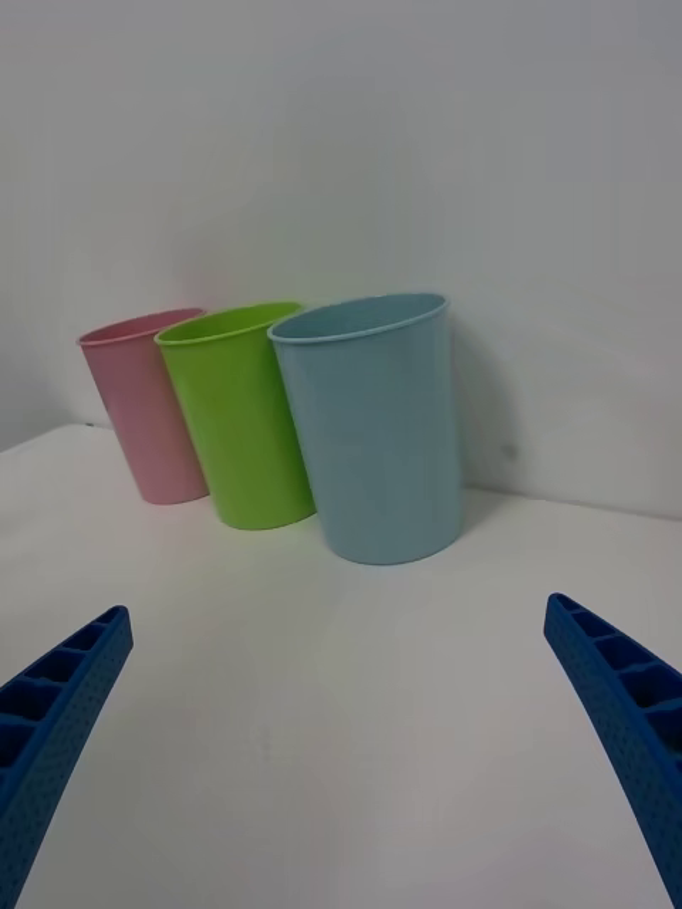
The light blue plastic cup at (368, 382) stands 22.0 cm high.
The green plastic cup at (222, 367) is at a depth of 54.6 cm.
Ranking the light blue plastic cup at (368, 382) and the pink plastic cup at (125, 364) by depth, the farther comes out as the pink plastic cup.
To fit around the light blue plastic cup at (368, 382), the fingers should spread 14.3 cm.
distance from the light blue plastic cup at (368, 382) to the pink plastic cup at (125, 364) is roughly 34.0 cm
